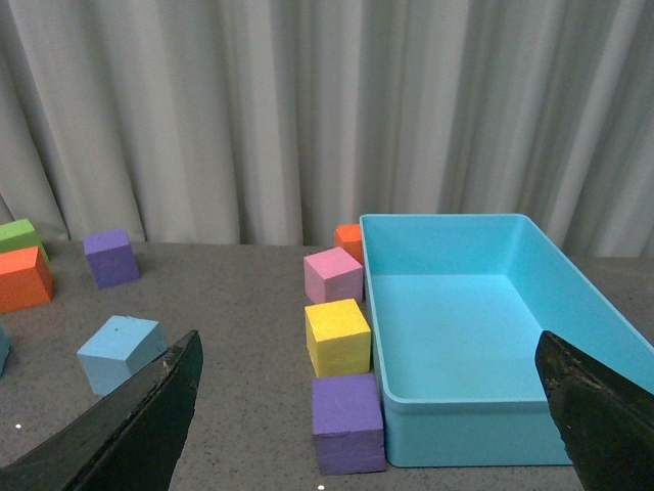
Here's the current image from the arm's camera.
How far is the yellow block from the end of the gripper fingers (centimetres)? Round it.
It measures 34 centimeters.
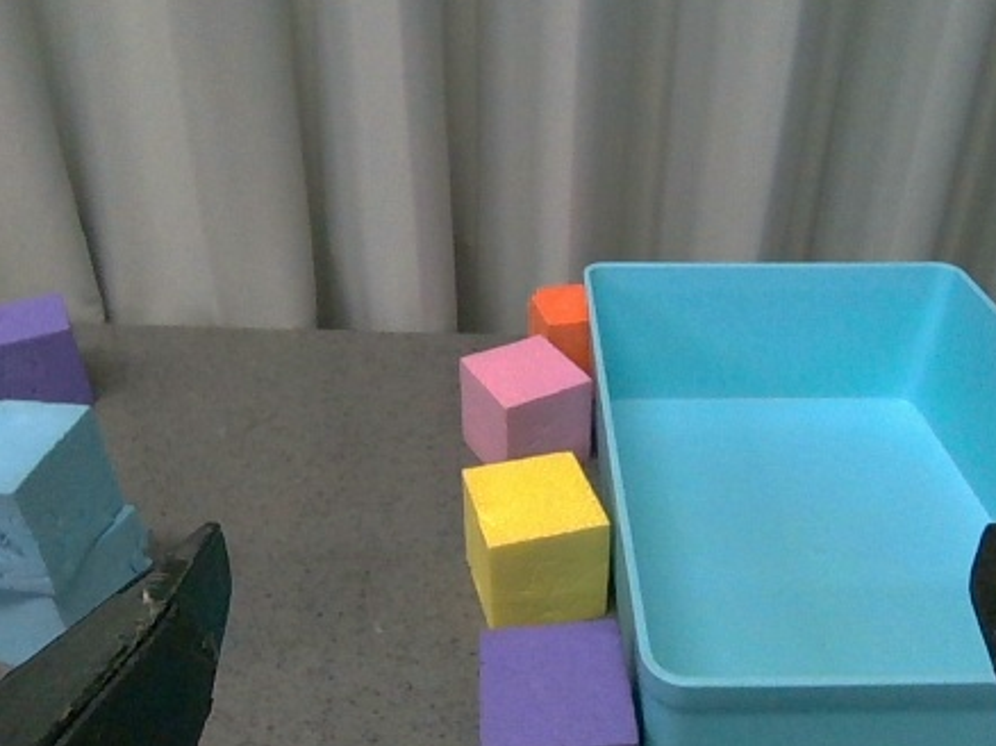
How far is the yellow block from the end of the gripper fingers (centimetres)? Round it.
It measures 33 centimeters.
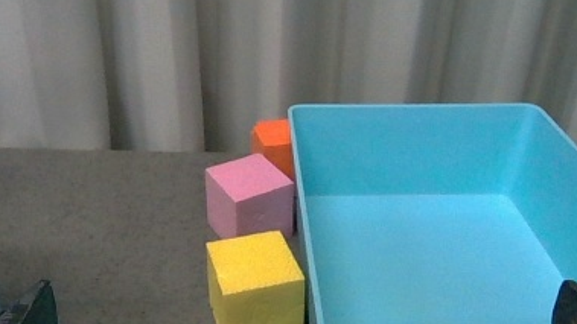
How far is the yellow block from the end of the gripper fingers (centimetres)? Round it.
It measures 33 centimeters.
